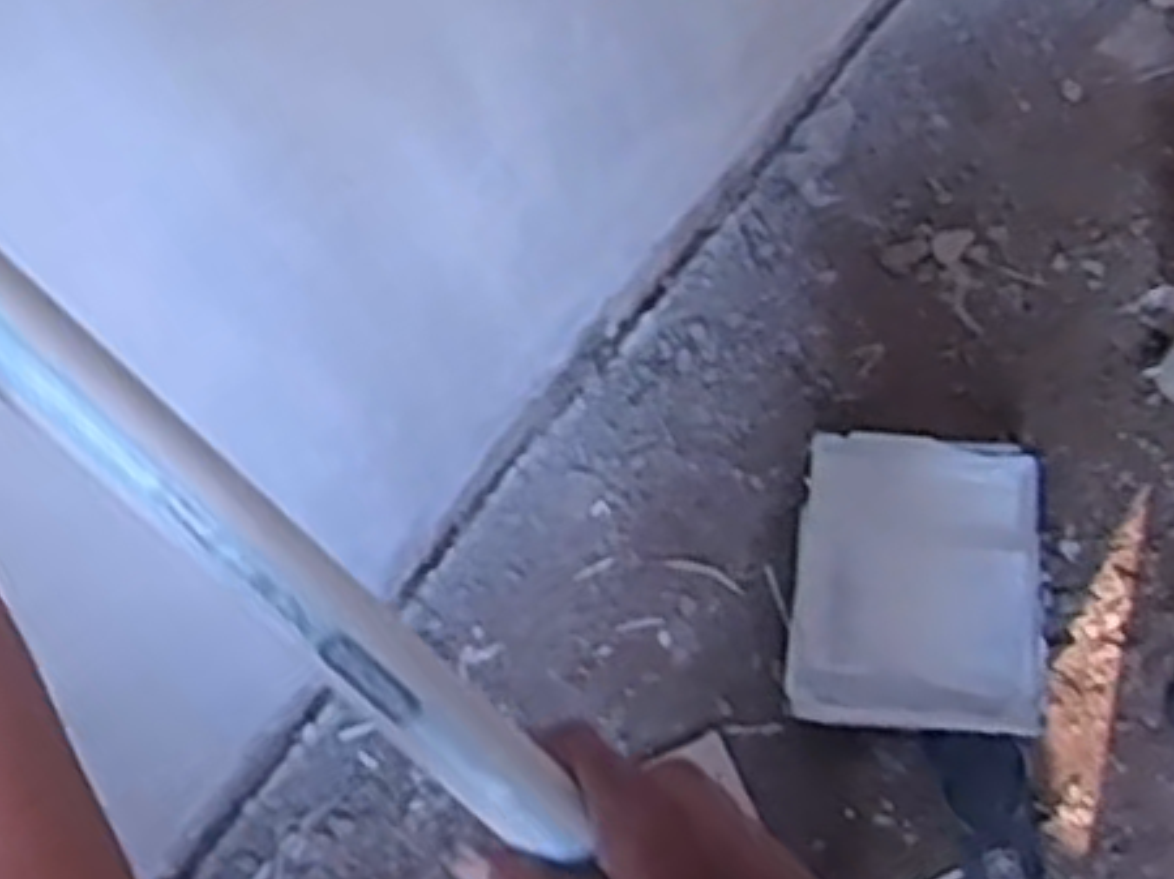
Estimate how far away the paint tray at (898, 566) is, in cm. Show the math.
Endpoints: (913, 435), (913, 731)
True size ≈ 33.0 cm
Size in pixels = 731 - 435 = 296 px
Focal length ≈ 1490 px
Depth = focal length × true size / size in pixels = 1490 × 33.0 / 296 = 166.1 cm
